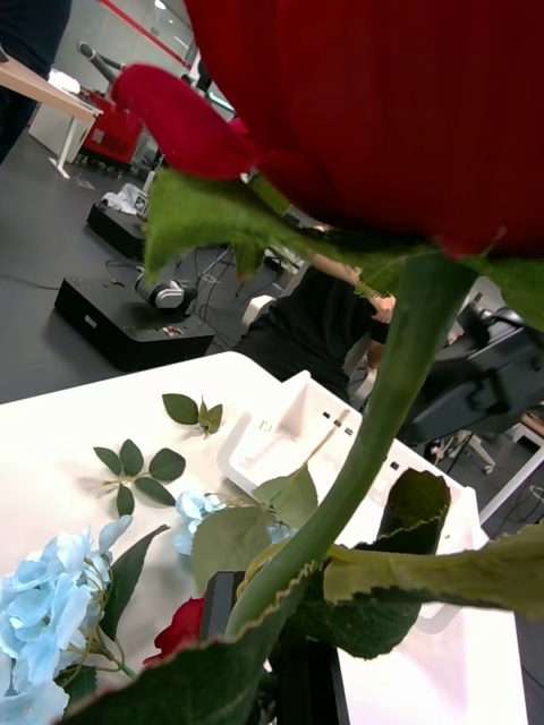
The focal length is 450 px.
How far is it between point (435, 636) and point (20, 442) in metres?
0.581

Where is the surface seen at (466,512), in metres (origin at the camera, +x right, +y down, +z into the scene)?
(0.305, 0.232, 0.684)

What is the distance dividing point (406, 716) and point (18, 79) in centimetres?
94.5

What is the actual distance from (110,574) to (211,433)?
1.163ft

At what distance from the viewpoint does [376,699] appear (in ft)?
1.507

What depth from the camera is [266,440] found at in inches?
30.50

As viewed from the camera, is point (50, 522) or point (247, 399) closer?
point (50, 522)

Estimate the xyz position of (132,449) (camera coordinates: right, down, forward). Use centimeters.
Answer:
(-17.8, 11.2, 57.6)

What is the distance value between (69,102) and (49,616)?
0.756m

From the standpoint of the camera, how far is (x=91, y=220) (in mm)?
3644

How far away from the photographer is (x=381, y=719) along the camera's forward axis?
1.452 feet

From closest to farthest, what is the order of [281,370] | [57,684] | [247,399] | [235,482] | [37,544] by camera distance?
[57,684]
[37,544]
[235,482]
[247,399]
[281,370]

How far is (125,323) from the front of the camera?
2161 mm

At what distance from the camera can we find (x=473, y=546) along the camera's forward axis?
0.594 m

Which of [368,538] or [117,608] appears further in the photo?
[368,538]

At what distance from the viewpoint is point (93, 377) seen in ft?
6.526

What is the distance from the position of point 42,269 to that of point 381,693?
2.762 m

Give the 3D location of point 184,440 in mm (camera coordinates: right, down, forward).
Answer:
(-129, 117, 670)

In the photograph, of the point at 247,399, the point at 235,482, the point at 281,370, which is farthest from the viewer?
the point at 281,370

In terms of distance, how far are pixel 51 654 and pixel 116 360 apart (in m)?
1.954

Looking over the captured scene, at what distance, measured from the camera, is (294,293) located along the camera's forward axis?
1.670 meters

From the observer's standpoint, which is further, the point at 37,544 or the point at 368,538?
the point at 368,538

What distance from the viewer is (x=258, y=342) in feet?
5.347
